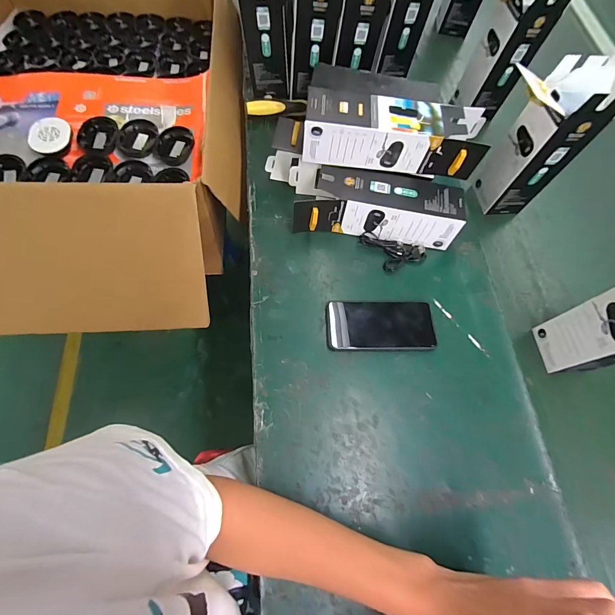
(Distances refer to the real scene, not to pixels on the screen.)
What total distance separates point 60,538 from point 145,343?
113.0 cm

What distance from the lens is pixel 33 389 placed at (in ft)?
4.994

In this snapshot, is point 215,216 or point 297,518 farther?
point 215,216

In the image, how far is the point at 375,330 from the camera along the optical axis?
0.507 m

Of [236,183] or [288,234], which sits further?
[236,183]

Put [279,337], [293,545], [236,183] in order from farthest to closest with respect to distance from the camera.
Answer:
1. [236,183]
2. [279,337]
3. [293,545]

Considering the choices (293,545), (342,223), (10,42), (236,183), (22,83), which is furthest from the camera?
(10,42)

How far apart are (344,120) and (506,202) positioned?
1.102 feet

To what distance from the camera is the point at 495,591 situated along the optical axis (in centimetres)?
28.1

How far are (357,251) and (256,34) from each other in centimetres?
41.8

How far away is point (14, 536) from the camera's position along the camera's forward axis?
0.141m

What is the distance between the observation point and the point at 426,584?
1.020 ft

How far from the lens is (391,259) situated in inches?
22.17

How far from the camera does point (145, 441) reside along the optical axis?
0.320 m

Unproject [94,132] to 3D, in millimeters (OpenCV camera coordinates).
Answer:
(-423, -348, 671)

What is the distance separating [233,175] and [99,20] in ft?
2.273

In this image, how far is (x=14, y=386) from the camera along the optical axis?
1.460m

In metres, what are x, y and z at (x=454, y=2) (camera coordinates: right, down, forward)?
(0.352, -0.733, 0.811)

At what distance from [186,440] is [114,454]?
0.909 metres

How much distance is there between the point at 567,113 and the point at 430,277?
280 millimetres

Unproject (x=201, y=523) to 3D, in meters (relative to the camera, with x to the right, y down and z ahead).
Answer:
(-0.095, 0.195, 0.304)

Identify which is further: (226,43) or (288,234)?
(226,43)

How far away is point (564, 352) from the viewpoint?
1.610 feet
